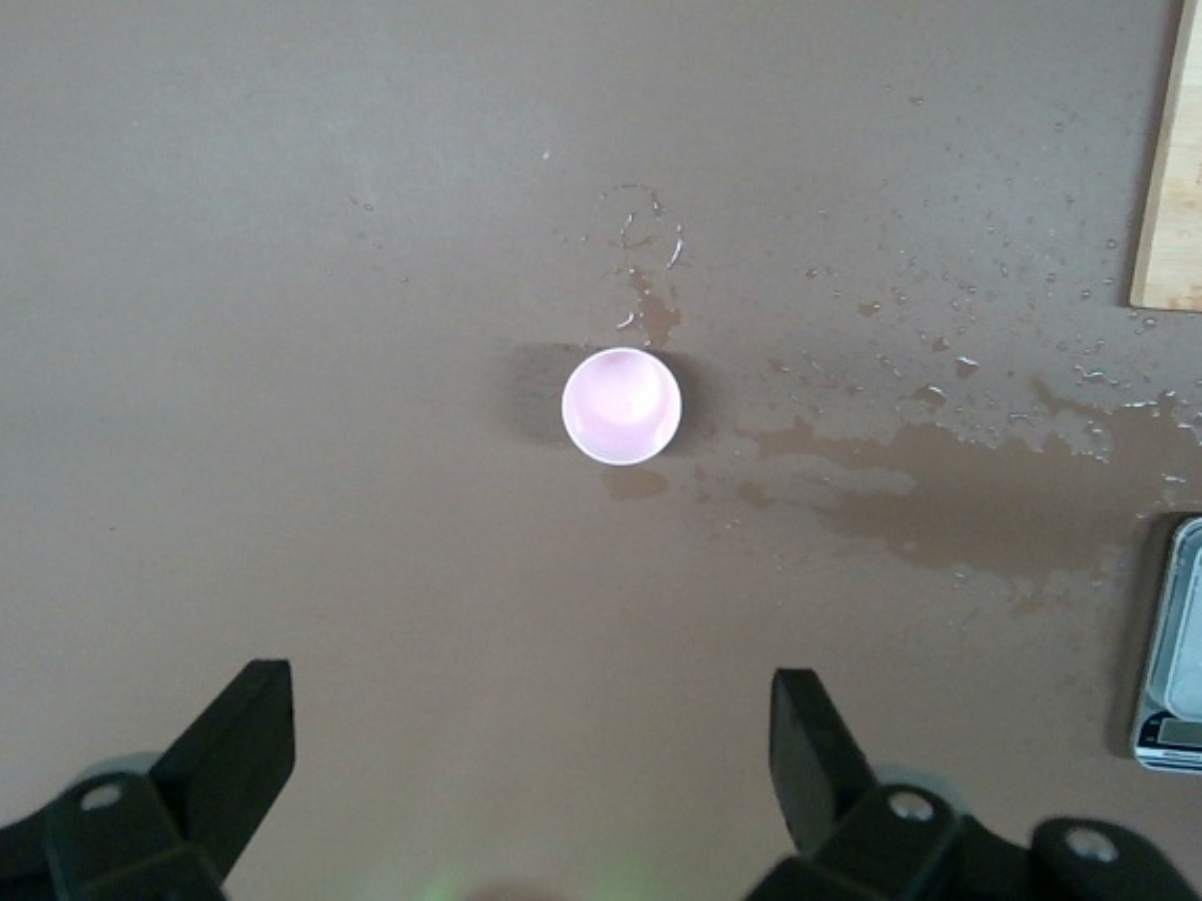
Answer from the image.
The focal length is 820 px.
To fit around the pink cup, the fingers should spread 3.3 in.
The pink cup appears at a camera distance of 23.4 in.
